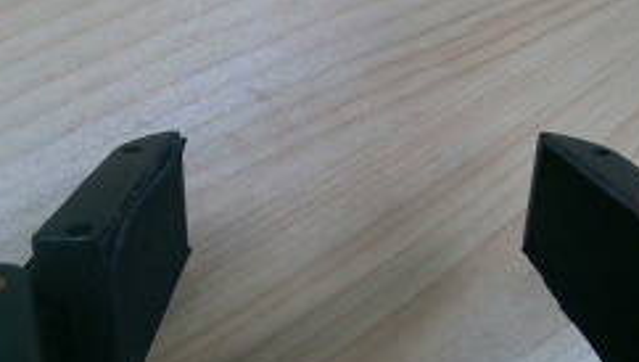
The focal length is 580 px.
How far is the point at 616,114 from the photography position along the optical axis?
14.1cm

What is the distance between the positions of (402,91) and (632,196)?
0.218 feet

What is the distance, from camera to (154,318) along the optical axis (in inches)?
3.20

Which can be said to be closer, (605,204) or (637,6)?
(605,204)

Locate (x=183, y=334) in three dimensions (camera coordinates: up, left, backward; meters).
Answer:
(-0.029, 0.026, -0.111)

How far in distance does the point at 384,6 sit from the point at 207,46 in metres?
0.045

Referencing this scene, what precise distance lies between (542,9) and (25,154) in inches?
5.05

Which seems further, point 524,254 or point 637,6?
point 637,6

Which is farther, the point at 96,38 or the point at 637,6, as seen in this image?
the point at 637,6

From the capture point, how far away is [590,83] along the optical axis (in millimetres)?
142

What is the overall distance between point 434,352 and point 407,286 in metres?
0.014

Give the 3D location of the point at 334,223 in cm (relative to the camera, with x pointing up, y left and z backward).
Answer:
(-0.9, -0.3, -12.2)

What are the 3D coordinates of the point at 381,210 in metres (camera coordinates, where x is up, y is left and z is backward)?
(-0.006, -0.013, -0.124)

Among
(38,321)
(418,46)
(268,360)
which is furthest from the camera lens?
(418,46)

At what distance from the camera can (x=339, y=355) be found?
114 millimetres

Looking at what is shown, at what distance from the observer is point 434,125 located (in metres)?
0.132

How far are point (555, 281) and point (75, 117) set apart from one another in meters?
0.097

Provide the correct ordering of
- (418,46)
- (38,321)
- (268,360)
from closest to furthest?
(38,321) < (268,360) < (418,46)

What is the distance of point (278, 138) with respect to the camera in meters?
0.125

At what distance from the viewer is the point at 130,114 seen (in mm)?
121

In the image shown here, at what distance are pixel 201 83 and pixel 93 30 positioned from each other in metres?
0.027

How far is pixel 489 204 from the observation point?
12.8 cm

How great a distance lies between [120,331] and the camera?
0.225ft
